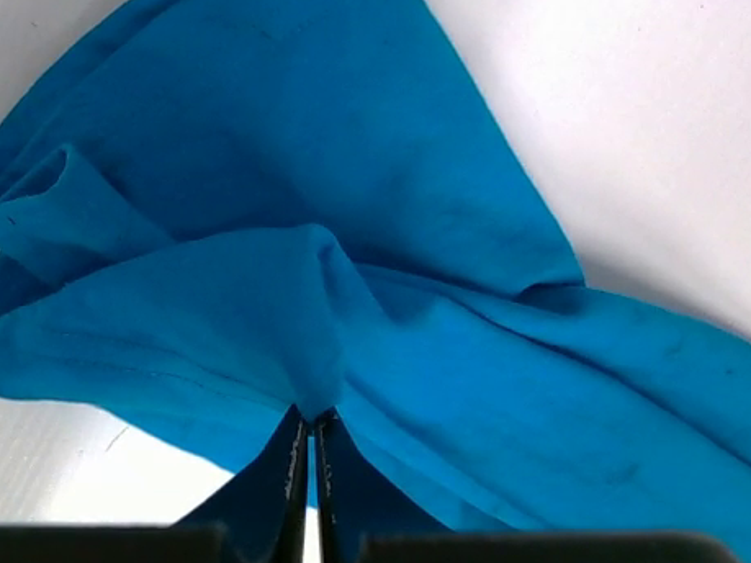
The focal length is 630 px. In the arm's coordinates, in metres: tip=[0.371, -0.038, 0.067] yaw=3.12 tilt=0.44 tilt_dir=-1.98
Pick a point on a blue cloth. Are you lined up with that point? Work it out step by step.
Blue cloth: pixel (278, 169)
Spot straight below the gripper: (286, 375)
Error right in the image ≈ 0.005 m
Error up in the image ≈ 0.046 m
Image right, in the arm's axes = (cos(yaw), sin(yaw)) = (cos(3.12), sin(3.12)) = (-1.000, 0.022)
Image up, in the arm's axes = (-sin(yaw), cos(yaw)) = (-0.022, -1.000)
Move = error right * image right + error up * image up = 0.005 * (-1.000, 0.022) + 0.046 * (-0.022, -1.000) = (-0.006, -0.046) m
New position = tip + move = (0.371, -0.038) + (-0.006, -0.046) = (0.365, -0.084) m
Distance to move = sqrt((-0.006)^2 + (-0.046)^2) = 0.046 m
Lined up (within 0.02 m)? 0.046 >= 0.02, so no
